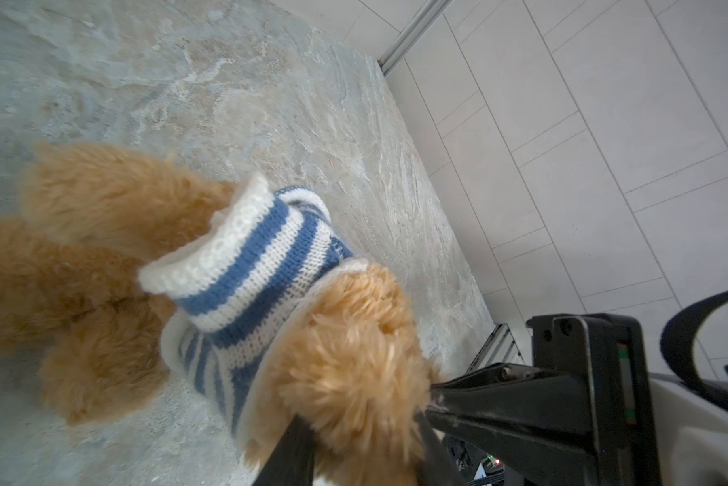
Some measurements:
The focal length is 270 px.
What is the full left/right, up/down, forward/back move of the jaws toward the blue-and-white striped shirt at (x=251, y=269)?
[1] 3.6 centimeters left, 4.2 centimeters up and 2.3 centimeters forward
[2] 3.6 centimeters right, 4.2 centimeters up and 2.3 centimeters forward
[3] 3.6 centimeters left, 4.2 centimeters down and 2.3 centimeters forward
[4] 3.6 centimeters right, 4.2 centimeters down and 2.3 centimeters forward
=> [1]
